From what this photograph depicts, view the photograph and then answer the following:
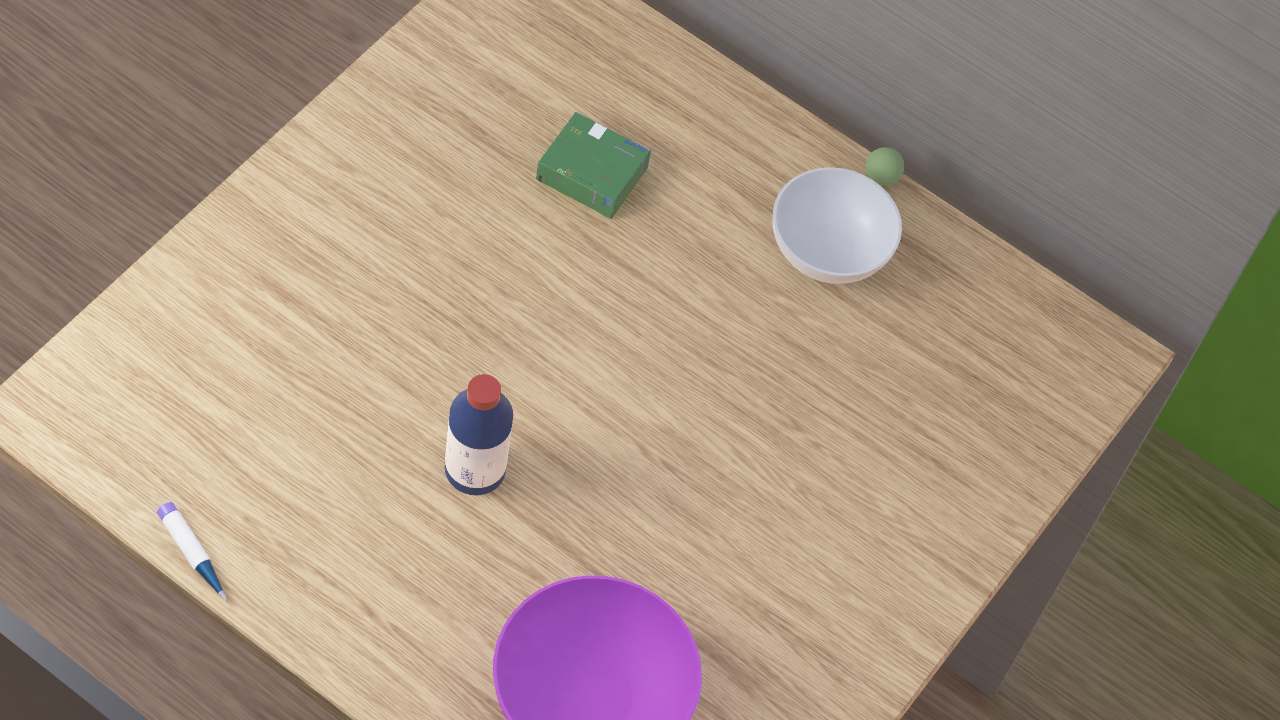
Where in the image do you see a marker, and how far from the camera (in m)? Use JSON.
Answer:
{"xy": [189, 545], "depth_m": 2.255}

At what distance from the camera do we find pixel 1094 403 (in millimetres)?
2463

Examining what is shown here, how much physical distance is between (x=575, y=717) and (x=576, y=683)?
3.3cm

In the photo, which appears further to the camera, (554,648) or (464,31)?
(464,31)

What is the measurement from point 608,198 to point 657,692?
20.71 inches

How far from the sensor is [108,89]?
3684 millimetres

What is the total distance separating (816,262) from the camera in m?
2.51

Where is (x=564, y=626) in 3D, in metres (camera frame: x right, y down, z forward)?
(-0.068, 0.242, 2.254)

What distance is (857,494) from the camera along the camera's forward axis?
93.69 inches

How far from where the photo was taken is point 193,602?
226.3 cm

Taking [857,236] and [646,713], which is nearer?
[646,713]

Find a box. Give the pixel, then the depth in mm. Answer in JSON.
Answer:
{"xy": [593, 165], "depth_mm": 2506}

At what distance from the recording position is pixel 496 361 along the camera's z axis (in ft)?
7.91

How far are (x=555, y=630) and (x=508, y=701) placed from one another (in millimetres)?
89

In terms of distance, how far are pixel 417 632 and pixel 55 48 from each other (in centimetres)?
175.5

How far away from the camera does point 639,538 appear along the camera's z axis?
7.642ft

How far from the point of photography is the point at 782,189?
2.49 metres

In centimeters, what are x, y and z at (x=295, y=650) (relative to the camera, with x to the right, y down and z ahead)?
(-30.9, 26.1, 223.3)

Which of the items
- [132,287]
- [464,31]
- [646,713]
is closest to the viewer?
[646,713]
